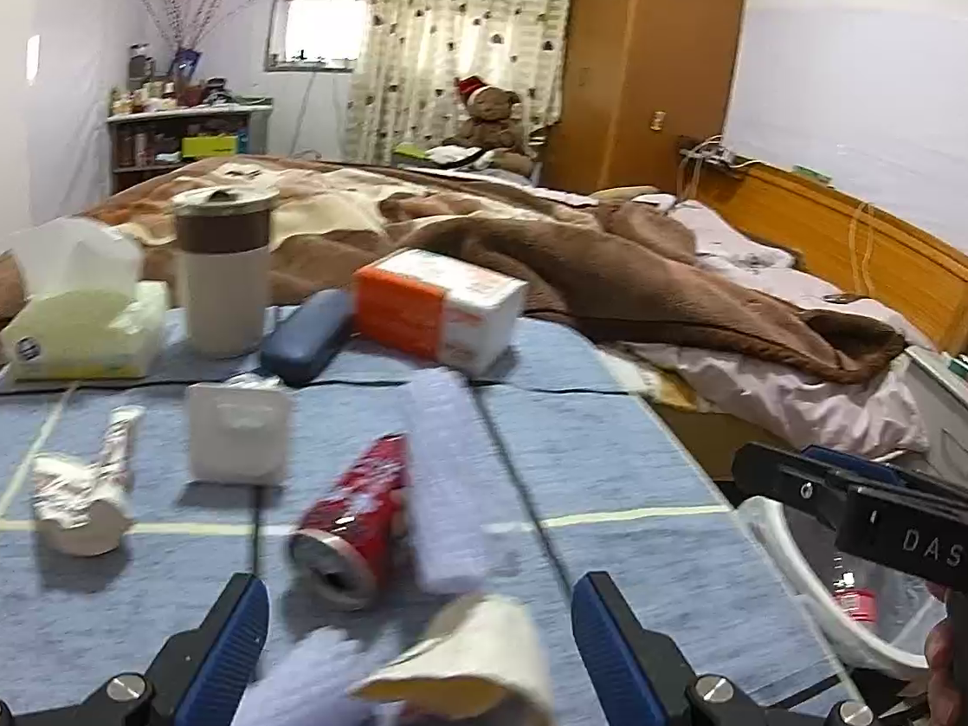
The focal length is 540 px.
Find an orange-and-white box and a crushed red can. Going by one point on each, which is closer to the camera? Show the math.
Orange-and-white box: pixel (451, 312), depth ≈ 42.4 cm
Crushed red can: pixel (340, 542), depth ≈ 22.3 cm
Compare the depths: 22.3 < 42.4
Closer: crushed red can
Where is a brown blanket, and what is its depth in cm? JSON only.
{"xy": [615, 269], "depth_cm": 75.2}
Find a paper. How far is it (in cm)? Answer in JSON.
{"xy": [480, 656], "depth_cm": 16.2}
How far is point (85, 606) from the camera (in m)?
0.216
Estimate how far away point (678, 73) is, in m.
1.597
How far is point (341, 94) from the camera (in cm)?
225.0
